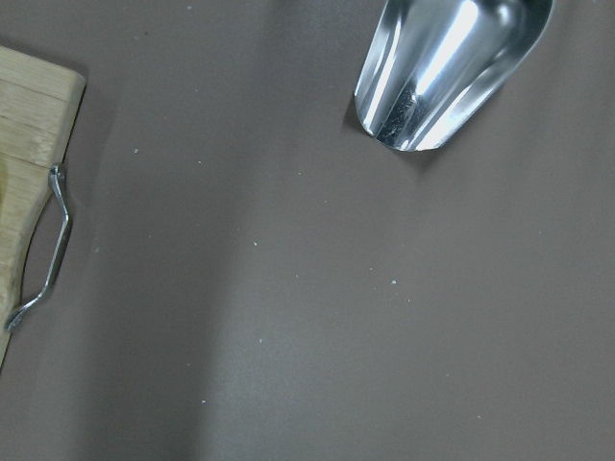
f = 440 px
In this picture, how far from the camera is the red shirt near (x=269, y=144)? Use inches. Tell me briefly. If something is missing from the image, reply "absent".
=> absent
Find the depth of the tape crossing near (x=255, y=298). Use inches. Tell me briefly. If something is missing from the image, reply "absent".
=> absent
Estimate depth: the surface at (x=585, y=254). Use inches. Tell me briefly.
=> Roughly 13.0in.
Find a scoop and give the pixel. If something is missing from the image, reply "absent".
=> (x=442, y=78)
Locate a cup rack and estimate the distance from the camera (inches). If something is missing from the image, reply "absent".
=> absent
